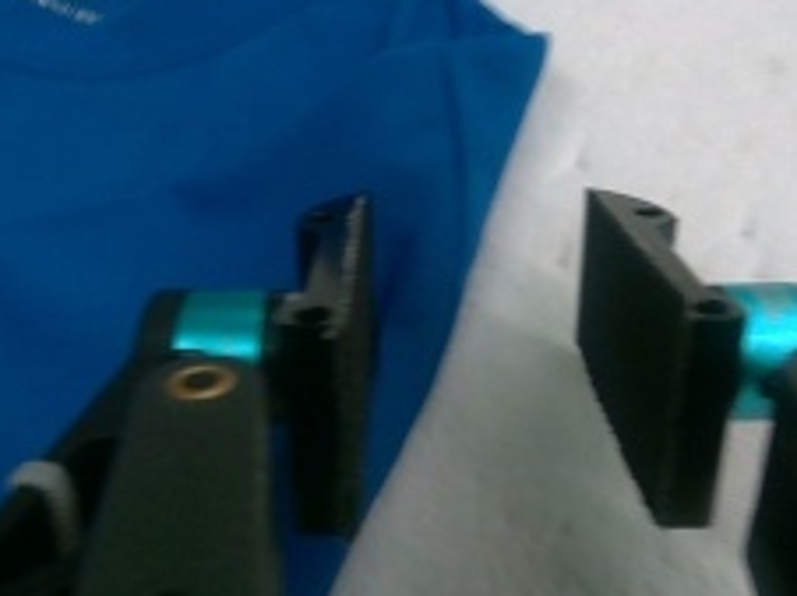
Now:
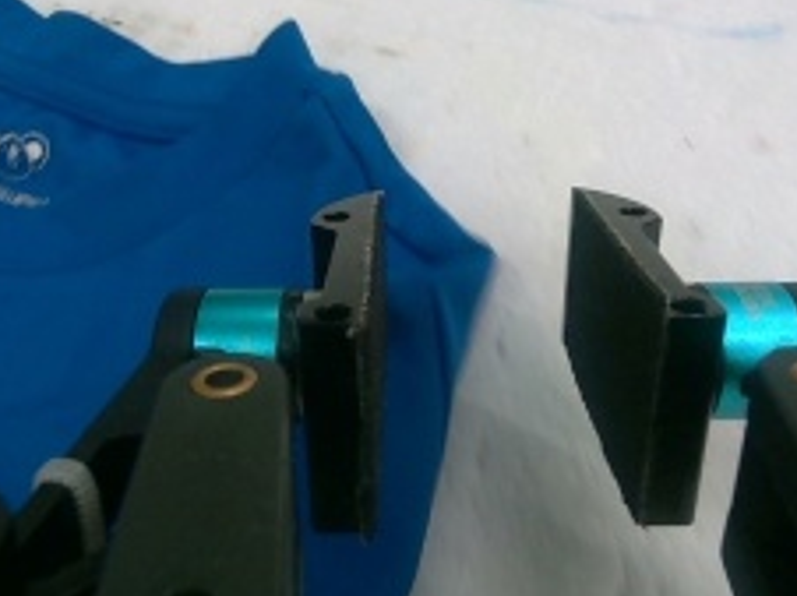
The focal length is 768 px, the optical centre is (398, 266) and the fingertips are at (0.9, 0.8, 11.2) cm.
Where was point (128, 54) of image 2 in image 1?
out of view
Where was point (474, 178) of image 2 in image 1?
[552, 11]
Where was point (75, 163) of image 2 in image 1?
out of view
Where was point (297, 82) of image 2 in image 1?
out of view
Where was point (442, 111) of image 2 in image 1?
out of view
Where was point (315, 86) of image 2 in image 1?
out of view
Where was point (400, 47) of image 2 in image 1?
out of view
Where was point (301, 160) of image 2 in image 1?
out of view
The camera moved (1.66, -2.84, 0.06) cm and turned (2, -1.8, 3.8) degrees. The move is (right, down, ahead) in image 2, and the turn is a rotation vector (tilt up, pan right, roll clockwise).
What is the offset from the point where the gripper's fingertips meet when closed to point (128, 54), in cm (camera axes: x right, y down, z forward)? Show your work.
Same point in image 1: out of view, so can't triangulate
Depth ≈ 17.5 cm
Right of the camera = (x - centre x) · depth / focal length = (128 - 398) · 17.5 / 768 = -6.2 cm
Down from the camera = (y - centre y) · depth / focal length = (54 - 266) · 17.5 / 768 = -4.8 cm
Offset = (right, down, depth) - fingertips = (-6.2, -4.8, 17.5) - (0.9, 0.8, 11.2) = (-7.1, -5.6, 6.3) cm
Is that point where the fingertips would close? no
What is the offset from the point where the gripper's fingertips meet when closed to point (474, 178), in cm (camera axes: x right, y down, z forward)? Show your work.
Same point in image 1: (552, 11)
Lens distortion: small
With the camera's turn undone = (552, 11) rotated by (-2, 1.8, -3.8) degrees = (559, 29)
Disparity in y = 29 - 178 = -149 px
Pixels from centre = 29 - 266 = -237 px
Depth = (focal length · move down - pixels from centre · move ahead) / disparity = (768 · (-2.84) - (-237) · 0.06) / (-149) = (-2181.12 - (-14.22)) / (-149) = -2166.9 / (-149) = 14.5 cm
Right of the camera = (x - centre x) · depth / focal length = (474 - 398) · 14.5 / 768 = 1.4 cm
Down from the camera = (y - centre y) · depth / focal length = (178 - 266) · 14.5 / 768 = -1.7 cm
Offset = (right, down, depth) - fingertips = (1.4, -1.7, 14.5) - (0.9, 0.8, 11.2) = (0.5, -2.5, 3.3) cm
Is that point where the fingertips would close? no
